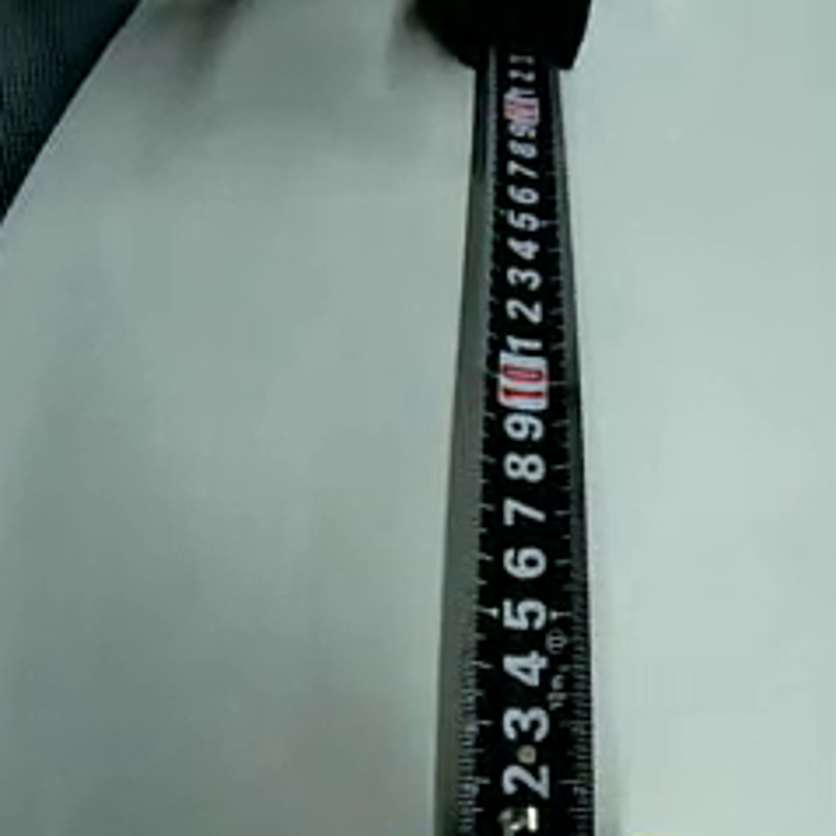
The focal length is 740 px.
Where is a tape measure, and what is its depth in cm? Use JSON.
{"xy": [526, 652], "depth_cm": 12.8}
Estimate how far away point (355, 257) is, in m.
0.185
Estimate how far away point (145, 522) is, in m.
0.152
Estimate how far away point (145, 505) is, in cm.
15.4
